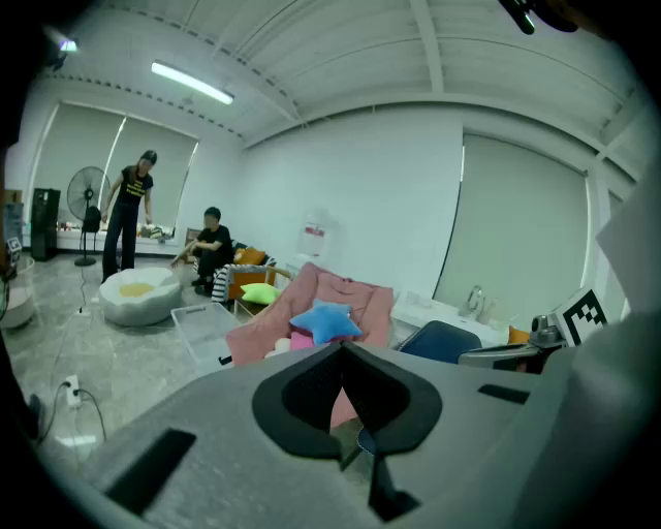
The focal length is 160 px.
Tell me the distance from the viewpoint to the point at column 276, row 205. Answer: Close to 210.0 centimetres.
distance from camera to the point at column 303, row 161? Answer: 188.5 centimetres from the camera.
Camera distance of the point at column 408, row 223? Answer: That's 122.6 centimetres.
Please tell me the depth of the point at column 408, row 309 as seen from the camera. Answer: 85.0 centimetres or so.
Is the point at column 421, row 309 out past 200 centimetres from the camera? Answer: no
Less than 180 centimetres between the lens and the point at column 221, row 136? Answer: no
